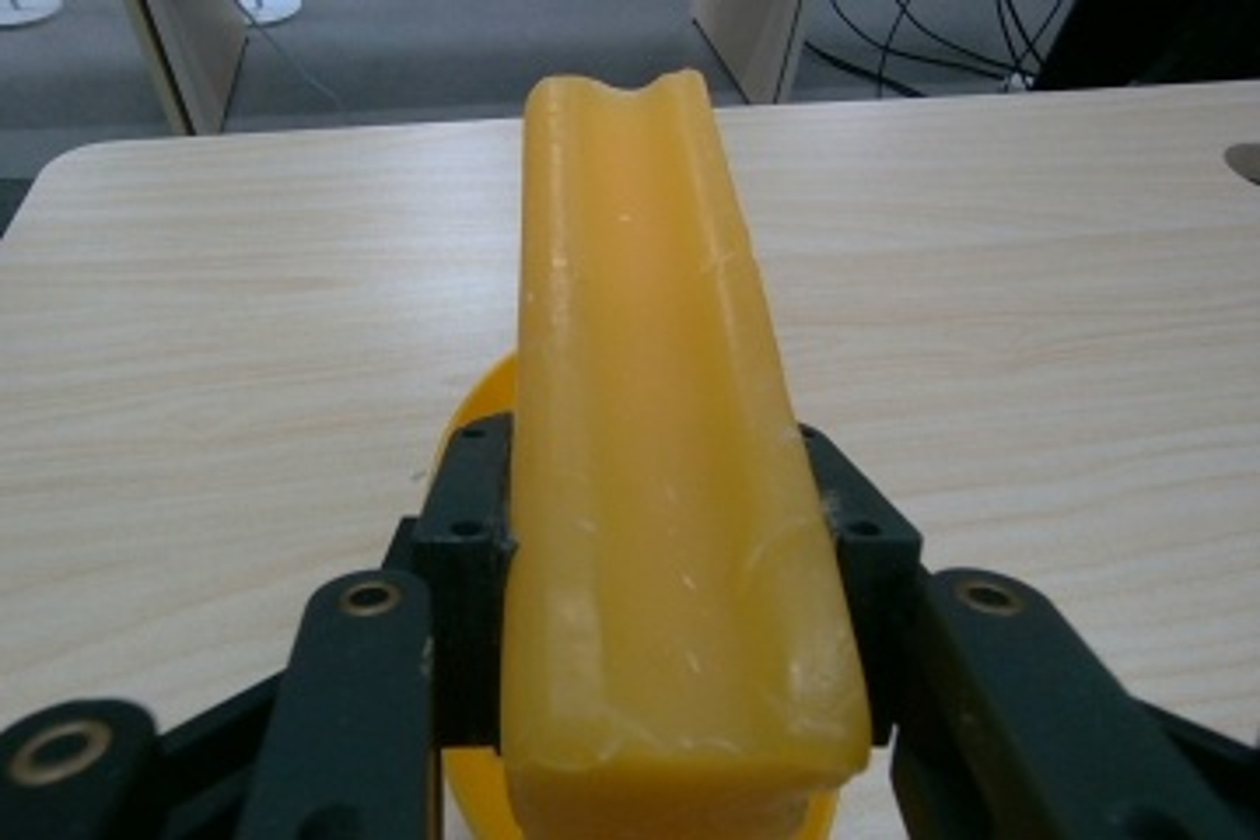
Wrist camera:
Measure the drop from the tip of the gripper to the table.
I'd estimate 93 millimetres.
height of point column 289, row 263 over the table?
Its height is 0 millimetres.
